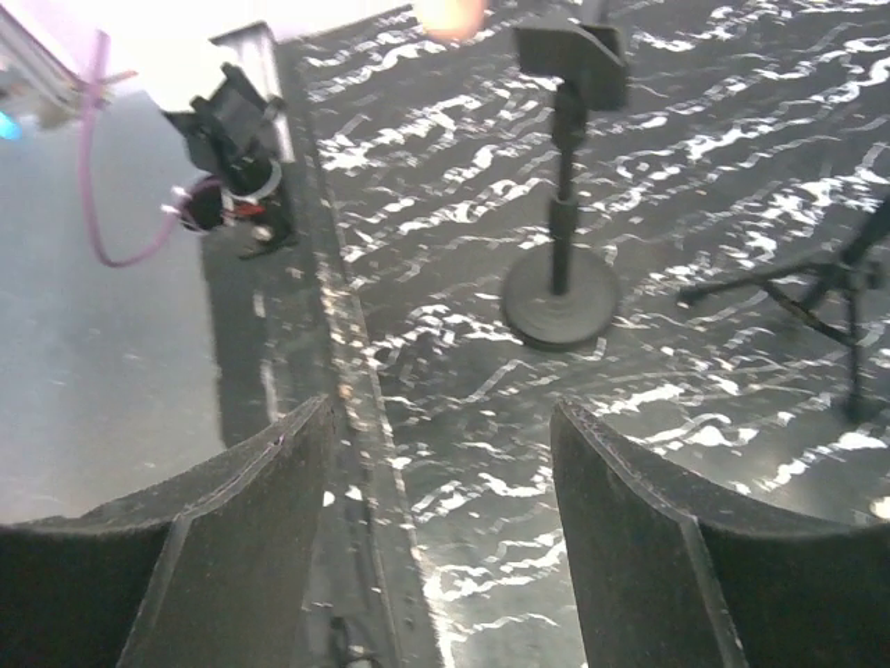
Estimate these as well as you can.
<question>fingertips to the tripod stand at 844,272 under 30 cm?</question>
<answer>no</answer>
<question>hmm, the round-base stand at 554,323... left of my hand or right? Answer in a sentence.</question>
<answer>Relative to my fingers, the round-base stand at 554,323 is on my right.</answer>
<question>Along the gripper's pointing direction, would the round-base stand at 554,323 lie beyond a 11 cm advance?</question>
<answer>yes</answer>
